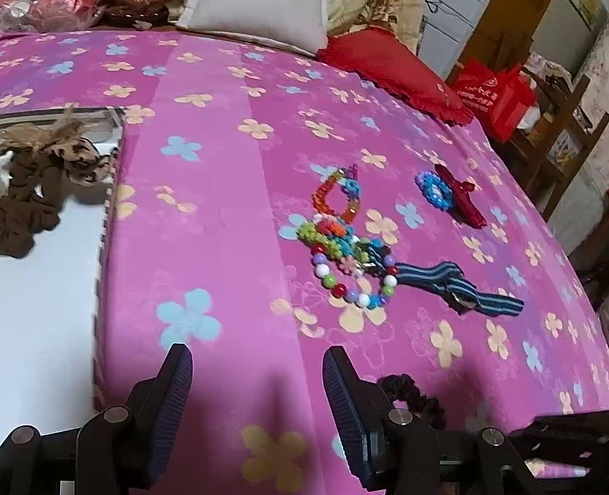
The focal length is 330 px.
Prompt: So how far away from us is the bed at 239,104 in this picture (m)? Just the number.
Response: 0.360

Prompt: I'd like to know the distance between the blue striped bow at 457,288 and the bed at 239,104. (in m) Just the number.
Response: 0.307

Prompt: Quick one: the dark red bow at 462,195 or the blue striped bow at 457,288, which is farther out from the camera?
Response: dark red bow

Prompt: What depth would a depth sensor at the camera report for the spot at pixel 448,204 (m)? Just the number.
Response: 0.376

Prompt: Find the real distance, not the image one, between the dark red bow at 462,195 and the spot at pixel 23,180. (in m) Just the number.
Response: 0.448

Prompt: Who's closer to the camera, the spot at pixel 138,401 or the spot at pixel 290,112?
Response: spot at pixel 138,401

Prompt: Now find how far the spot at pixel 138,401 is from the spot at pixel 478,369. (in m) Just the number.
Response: 0.260

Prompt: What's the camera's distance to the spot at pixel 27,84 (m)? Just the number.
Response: 0.260

